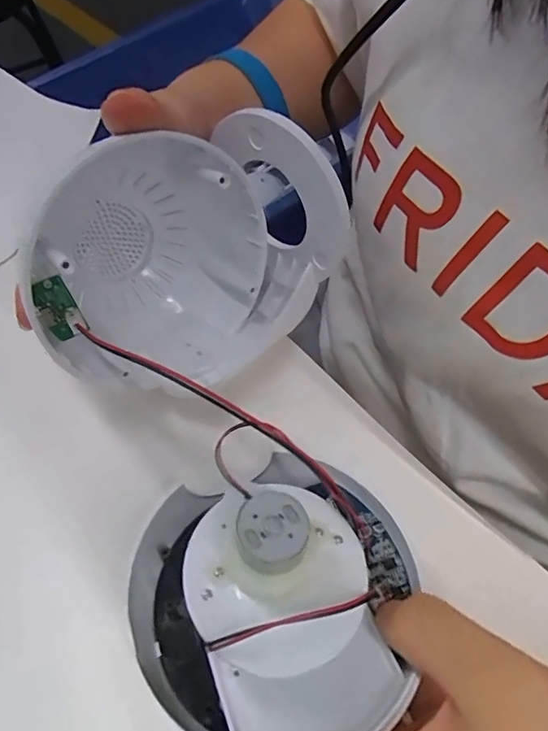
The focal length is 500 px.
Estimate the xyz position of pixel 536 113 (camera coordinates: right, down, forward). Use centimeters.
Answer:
(9.3, -9.0, 17.7)

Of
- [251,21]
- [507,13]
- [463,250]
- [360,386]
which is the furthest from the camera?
[251,21]

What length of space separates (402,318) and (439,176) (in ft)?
0.239

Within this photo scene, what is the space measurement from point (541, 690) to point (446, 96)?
0.202 m

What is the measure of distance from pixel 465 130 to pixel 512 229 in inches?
1.71

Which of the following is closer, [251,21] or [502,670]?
[502,670]

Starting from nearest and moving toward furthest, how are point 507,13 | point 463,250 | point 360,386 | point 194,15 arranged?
point 507,13, point 463,250, point 360,386, point 194,15

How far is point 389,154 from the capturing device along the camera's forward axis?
0.727 ft

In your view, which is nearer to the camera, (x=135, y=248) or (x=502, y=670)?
(x=502, y=670)

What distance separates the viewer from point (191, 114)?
0.227 m

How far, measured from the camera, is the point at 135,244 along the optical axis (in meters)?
0.245

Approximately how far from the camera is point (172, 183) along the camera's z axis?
0.228 metres

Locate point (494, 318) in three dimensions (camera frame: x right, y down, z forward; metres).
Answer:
(0.092, -0.020, 0.212)

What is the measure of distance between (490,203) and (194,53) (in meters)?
0.726

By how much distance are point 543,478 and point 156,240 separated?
22.2 cm

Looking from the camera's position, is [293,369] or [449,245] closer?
[449,245]

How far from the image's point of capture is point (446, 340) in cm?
23.6

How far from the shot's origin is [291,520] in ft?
0.546

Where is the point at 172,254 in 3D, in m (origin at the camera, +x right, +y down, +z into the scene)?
(-0.053, -0.058, 0.253)

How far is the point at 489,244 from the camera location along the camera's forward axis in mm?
205

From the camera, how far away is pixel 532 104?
0.177 metres

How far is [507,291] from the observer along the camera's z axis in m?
0.207

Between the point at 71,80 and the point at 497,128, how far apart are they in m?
0.662
